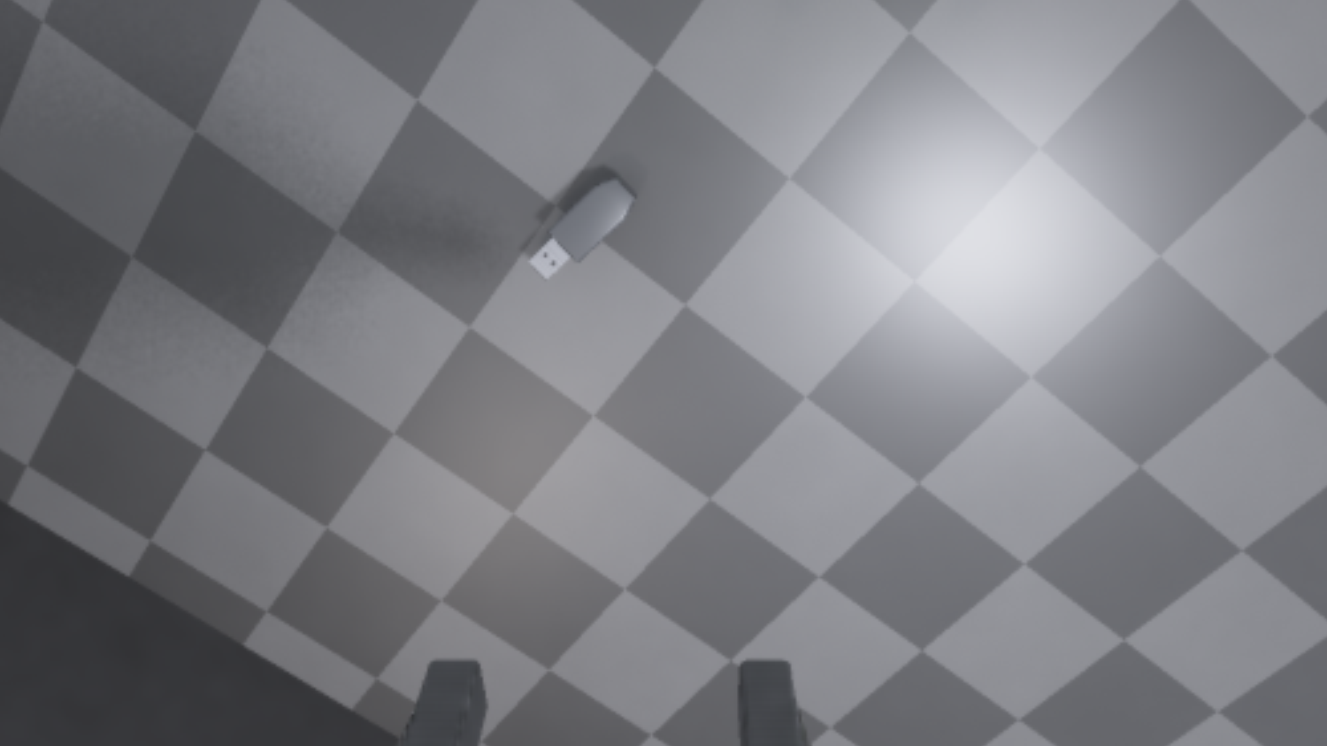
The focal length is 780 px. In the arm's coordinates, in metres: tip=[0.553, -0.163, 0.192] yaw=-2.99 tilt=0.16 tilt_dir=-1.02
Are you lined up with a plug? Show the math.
Plug: pixel (585, 224)
Going straight down, the gripper lands at: (677, 332)
Gap right in the image ~ -0.026 m
Gap up in the image ~ 0.038 m
Image right, in the arm's axes = (cos(yaw), sin(yaw)) = (cos(-2.99), sin(-2.99)) = (-0.989, -0.151)
Image up, in the arm's axes = (-sin(yaw), cos(yaw)) = (0.151, -0.989)
Move = gap right * image right + gap up * image up = -0.026 * (-0.989, -0.151) + 0.038 * (0.151, -0.989) = (0.031, -0.034) m
Goal = tip + move = (0.553, -0.163) + (0.031, -0.034) = (0.584, -0.197) m
Distance to move = sqrt(0.031**2 + (-0.034)**2) = 0.046 m
Lined up (within 0.02 m)? 0.046 >= 0.02, so no
